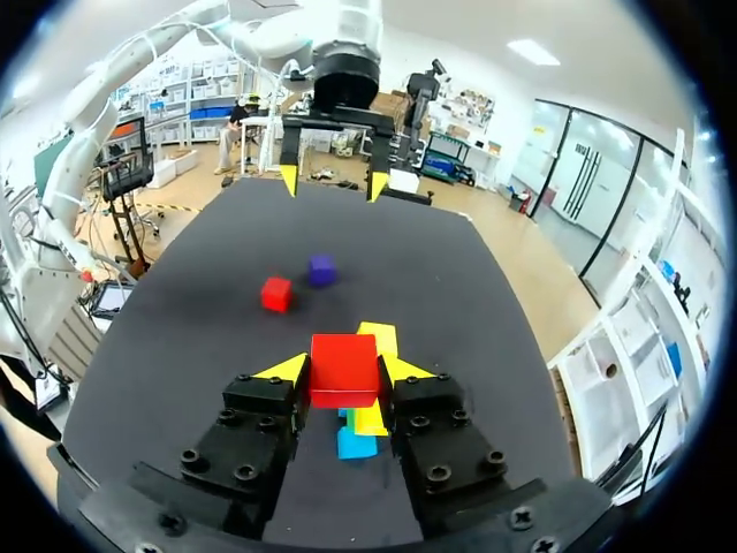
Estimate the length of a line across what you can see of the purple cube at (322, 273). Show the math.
Real span: about 4.4 cm
Opposite edges: (321, 255), (324, 284)
Apparent span = sqrt((324 - 321)^2 + (284 - 255)^2) = 29 px
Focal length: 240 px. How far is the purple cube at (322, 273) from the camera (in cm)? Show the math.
Distance from the camera = focal length * real span / apparent span = 240 * 4.4 / 29 = 36.4 cm
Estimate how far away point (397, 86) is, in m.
3.169
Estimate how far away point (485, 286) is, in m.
0.428
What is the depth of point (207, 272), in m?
0.326
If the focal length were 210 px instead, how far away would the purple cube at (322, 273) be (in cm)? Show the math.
Distance from the camera = focal length * real span / apparent span = 210 * 4.4 / 29 = 31.9 cm
